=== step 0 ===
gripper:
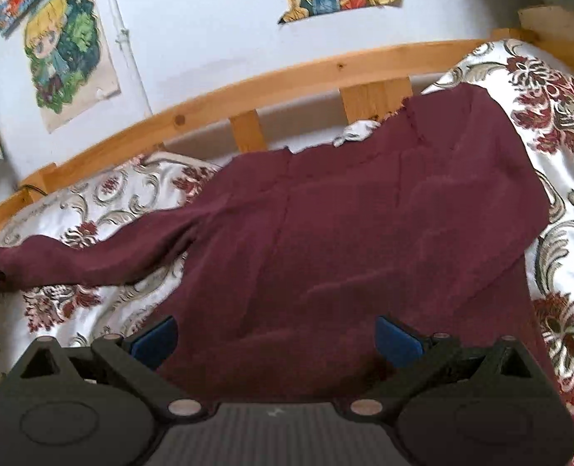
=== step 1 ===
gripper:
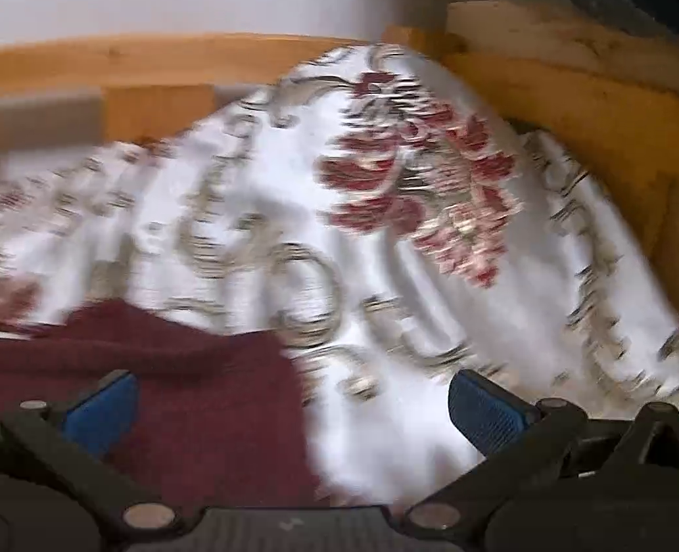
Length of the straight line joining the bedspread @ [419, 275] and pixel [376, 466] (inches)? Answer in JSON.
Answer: {"estimate_in": 4.7}
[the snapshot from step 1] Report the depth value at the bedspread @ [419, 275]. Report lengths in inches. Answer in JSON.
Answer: {"estimate_in": 10.9}
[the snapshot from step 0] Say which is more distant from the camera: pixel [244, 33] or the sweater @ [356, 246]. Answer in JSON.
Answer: {"estimate": "pixel [244, 33]"}
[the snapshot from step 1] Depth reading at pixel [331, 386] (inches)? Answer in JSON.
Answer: {"estimate_in": 9.1}
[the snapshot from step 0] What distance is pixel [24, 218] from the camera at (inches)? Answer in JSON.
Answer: {"estimate_in": 16.3}
